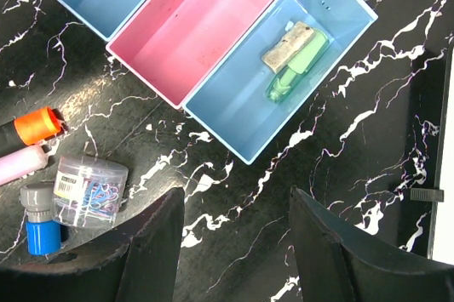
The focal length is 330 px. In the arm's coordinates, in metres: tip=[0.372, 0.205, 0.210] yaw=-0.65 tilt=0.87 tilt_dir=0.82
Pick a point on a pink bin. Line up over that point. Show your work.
Pink bin: pixel (209, 1)
Spot straight below the gripper: (213, 170)
Error right in the picture ≈ -0.003 m
Error up in the picture ≈ 0.170 m
Picture right, in the arm's axes = (cos(yaw), sin(yaw)) = (cos(-0.65), sin(-0.65)) = (0.796, -0.605)
Picture up, in the arm's axes = (-sin(yaw), cos(yaw)) = (0.605, 0.796)
Move = error right × picture right + error up × picture up = -0.003 × (0.796, -0.605) + 0.170 × (0.605, 0.796) = (0.100, 0.137) m
New position = tip + move = (0.372, 0.205) + (0.100, 0.137) = (0.472, 0.342) m
Length of the move = √(0.100² + 0.137²) = 0.170 m
Lined up before the move (within 0.02 m)? 0.170 ≥ 0.02, so no
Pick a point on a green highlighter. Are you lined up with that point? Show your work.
Green highlighter: pixel (306, 58)
Spot straight below the gripper: (213, 170)
Error right in the picture ≈ 0.092 m
Error up in the picture ≈ 0.112 m
Picture right, in the arm's axes = (cos(yaw), sin(yaw)) = (cos(-0.65), sin(-0.65)) = (0.796, -0.605)
Picture up, in the arm's axes = (-sin(yaw), cos(yaw)) = (0.605, 0.796)
Move = error right × picture right + error up × picture up = 0.092 × (0.796, -0.605) + 0.112 × (0.605, 0.796) = (0.141, 0.033) m
New position = tip + move = (0.372, 0.205) + (0.141, 0.033) = (0.513, 0.238) m
Length of the move = √(0.141² + 0.033²) = 0.145 m
Lined up (within 0.02 m)? 0.145 ≥ 0.02, so no
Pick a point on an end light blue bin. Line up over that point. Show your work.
End light blue bin: pixel (230, 103)
Spot straight below the gripper: (213, 170)
Error right in the picture ≈ 0.017 m
Error up in the picture ≈ 0.068 m
Picture right, in the arm's axes = (cos(yaw), sin(yaw)) = (cos(-0.65), sin(-0.65)) = (0.796, -0.605)
Picture up, in the arm's axes = (-sin(yaw), cos(yaw)) = (0.605, 0.796)
Move = error right × picture right + error up × picture up = 0.017 × (0.796, -0.605) + 0.068 × (0.605, 0.796) = (0.055, 0.044) m
New position = tip + move = (0.372, 0.205) + (0.055, 0.044) = (0.427, 0.249) m
Length of the move = √(0.055² + 0.044²) = 0.070 m
Lined up before the move (within 0.02 m)? 0.070 ≥ 0.02, so no
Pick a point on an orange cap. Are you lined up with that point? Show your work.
Orange cap: pixel (41, 124)
Spot straight below the gripper: (213, 170)
Error right in the picture ≈ -0.161 m
Error up in the picture ≈ 0.046 m
Picture right, in the arm's axes = (cos(yaw), sin(yaw)) = (cos(-0.65), sin(-0.65)) = (0.796, -0.605)
Picture up, in the arm's axes = (-sin(yaw), cos(yaw)) = (0.605, 0.796)
Move = error right × picture right + error up × picture up = -0.161 × (0.796, -0.605) + 0.046 × (0.605, 0.796) = (-0.100, 0.134) m
New position = tip + move = (0.372, 0.205) + (-0.100, 0.134) = (0.272, 0.339) m
Length of the move = √((-0.100)² + 0.134²) = 0.167 m
Lined up (within 0.02 m)? 0.167 ≥ 0.02, so no
